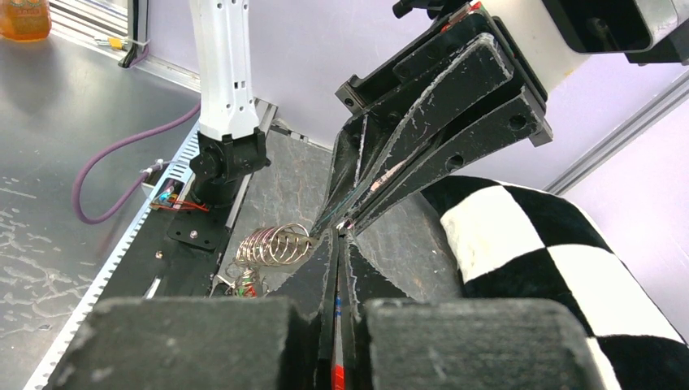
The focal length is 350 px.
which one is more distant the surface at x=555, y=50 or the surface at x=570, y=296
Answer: surface at x=570, y=296
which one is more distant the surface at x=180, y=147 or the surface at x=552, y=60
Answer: surface at x=180, y=147
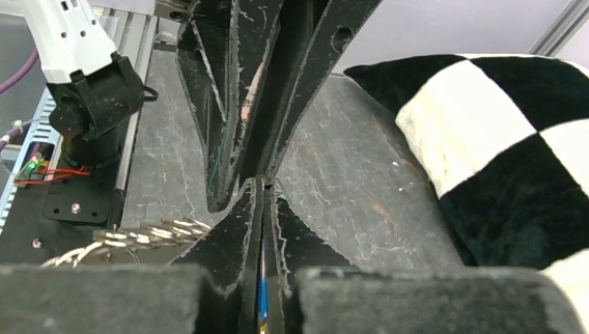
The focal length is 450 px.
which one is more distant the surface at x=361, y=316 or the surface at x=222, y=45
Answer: surface at x=222, y=45
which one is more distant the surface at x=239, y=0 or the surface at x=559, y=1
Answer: surface at x=559, y=1
